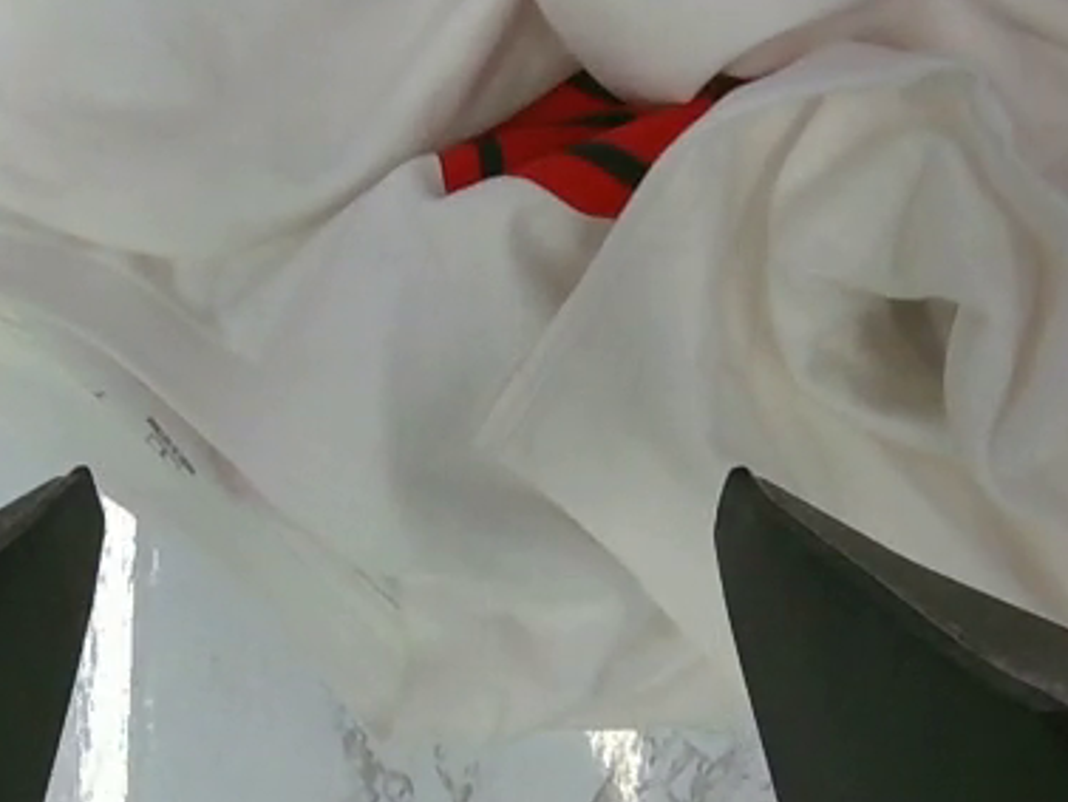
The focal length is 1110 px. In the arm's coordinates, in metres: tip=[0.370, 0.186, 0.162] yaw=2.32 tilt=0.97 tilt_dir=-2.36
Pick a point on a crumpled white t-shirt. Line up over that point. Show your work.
Crumpled white t-shirt: at (225, 38)
Spot straight below the gripper: (434, 487)
Offset right in the image ~ -0.058 m
Offset up in the image ~ 0.126 m
Image right, in the arm's axes = (cos(yaw), sin(yaw)) = (cos(2.32), sin(2.32)) = (-0.681, 0.732)
Image up, in the arm's axes = (-sin(yaw), cos(yaw)) = (-0.732, -0.681)
Move = offset right * image right + offset up * image up = -0.058 * (-0.681, 0.732) + 0.126 * (-0.732, -0.681) = (-0.053, -0.128) m
Goal = tip + move = (0.370, 0.186) + (-0.053, -0.128) = (0.317, 0.058) m
Length of the move = sqrt((-0.053)**2 + (-0.128)**2) = 0.139 m
Already lined up (within 0.02 m)? 0.139 >= 0.02, so no
